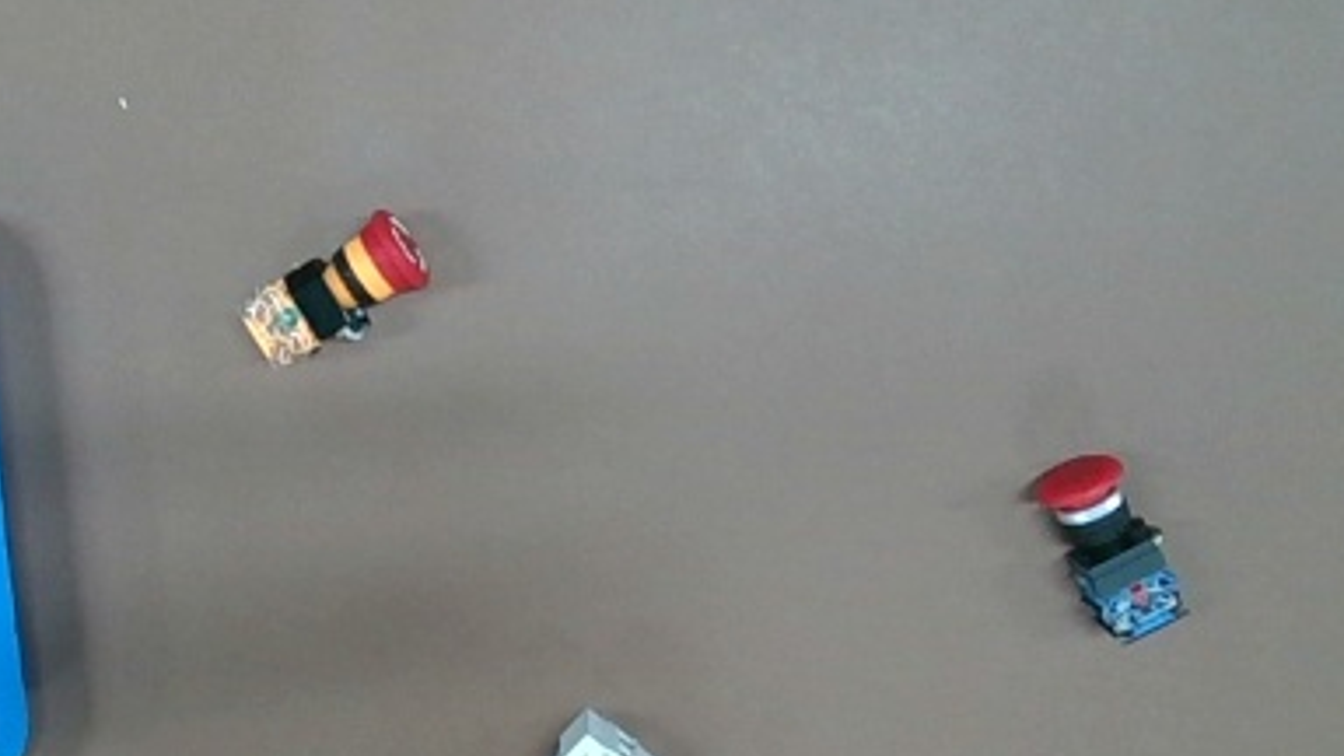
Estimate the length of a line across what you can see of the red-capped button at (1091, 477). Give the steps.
True size: about 3.7 cm
Edge pixels: (1043, 502), (1121, 463)
Apparent size = sqrt((1121 - 1043)^2 + (502 - 463)^2) = 87 px
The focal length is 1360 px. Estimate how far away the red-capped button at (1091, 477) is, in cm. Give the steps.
Depth = focal length * true size / apparent size = 1360 * 3.7 / 87 = 57.8 cm
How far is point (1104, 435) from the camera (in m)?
0.602
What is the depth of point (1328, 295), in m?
0.589
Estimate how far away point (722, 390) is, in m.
0.604
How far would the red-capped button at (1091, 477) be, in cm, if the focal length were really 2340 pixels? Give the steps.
Depth = focal length * true size / apparent size = 2340 * 3.7 / 87 = 99.5 cm
